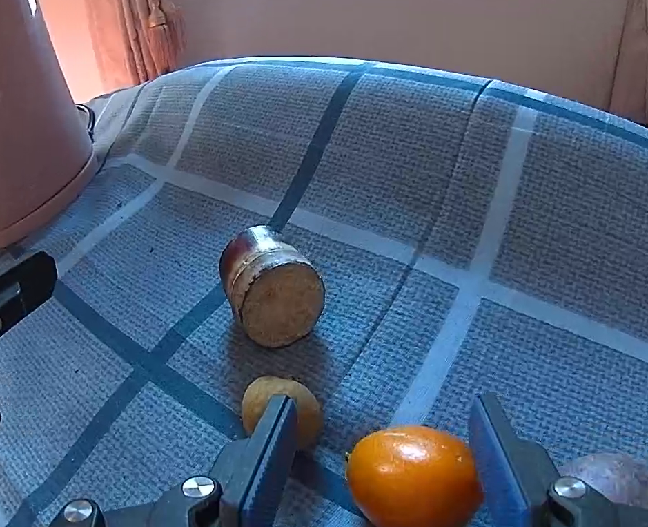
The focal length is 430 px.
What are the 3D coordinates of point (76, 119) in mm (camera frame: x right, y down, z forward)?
(-210, -122, 297)

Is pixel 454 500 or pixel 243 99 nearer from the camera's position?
pixel 454 500

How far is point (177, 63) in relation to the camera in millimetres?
822

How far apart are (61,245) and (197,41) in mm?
878

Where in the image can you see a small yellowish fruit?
(308, 412)

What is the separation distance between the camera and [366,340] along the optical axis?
0.549ft

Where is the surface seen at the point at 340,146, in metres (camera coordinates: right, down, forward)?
(0.008, -0.064, 0.225)

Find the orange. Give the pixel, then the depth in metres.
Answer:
[410, 483], 0.099 metres

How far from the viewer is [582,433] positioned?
123mm

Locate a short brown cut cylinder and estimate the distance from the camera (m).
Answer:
(276, 296), 0.159 m

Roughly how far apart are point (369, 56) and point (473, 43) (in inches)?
16.03

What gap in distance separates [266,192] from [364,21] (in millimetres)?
1055

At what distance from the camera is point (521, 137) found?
0.184m

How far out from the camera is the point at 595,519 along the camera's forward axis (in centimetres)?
5.2

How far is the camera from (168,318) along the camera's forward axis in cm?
18.8

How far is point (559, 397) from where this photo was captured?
136 millimetres

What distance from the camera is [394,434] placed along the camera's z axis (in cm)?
11.2

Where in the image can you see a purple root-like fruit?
(616, 476)

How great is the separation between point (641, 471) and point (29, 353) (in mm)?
257

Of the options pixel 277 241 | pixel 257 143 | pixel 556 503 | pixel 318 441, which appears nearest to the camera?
pixel 556 503

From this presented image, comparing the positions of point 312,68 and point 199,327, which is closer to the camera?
point 199,327
